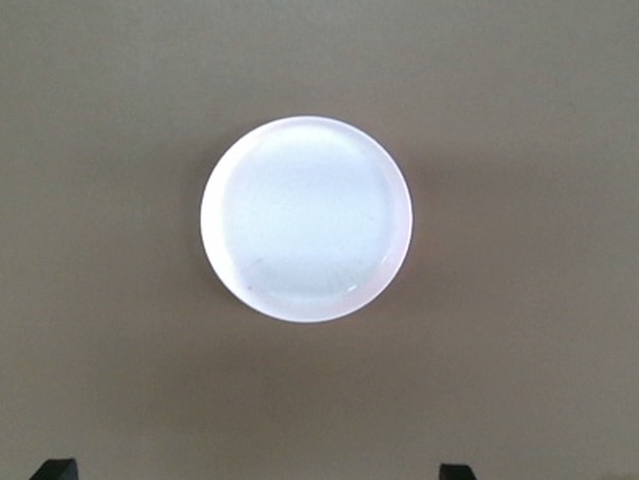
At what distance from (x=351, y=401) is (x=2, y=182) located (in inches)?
15.15

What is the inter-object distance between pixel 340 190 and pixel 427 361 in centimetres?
18.9

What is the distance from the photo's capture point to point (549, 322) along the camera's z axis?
22.97 inches

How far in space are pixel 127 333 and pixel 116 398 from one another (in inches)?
2.84

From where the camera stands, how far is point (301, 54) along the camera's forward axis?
51.7 cm

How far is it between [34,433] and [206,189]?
12.48 inches

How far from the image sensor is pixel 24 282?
1.855 ft

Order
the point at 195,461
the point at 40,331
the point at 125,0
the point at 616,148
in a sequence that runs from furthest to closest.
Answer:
the point at 195,461 > the point at 40,331 > the point at 616,148 > the point at 125,0

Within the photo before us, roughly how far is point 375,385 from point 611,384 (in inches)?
9.11

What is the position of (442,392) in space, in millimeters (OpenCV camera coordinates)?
(120, 149, 601)

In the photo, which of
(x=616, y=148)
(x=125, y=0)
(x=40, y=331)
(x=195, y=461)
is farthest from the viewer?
(x=195, y=461)

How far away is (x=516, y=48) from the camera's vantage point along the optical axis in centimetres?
51.8

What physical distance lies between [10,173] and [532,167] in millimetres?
463

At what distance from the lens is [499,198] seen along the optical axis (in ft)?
1.810

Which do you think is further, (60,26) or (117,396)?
(117,396)

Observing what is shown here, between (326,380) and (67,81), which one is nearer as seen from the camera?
(67,81)

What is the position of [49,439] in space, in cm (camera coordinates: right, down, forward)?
(-27.5, 20.3, 60.9)

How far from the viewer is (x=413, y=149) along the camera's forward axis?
1.769 feet

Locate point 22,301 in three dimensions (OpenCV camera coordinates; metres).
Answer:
(-0.281, 0.059, 0.570)

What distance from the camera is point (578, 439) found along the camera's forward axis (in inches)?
24.28

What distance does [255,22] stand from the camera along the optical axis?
51.0 centimetres

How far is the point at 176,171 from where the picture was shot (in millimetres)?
541

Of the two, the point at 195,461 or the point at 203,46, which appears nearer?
the point at 203,46
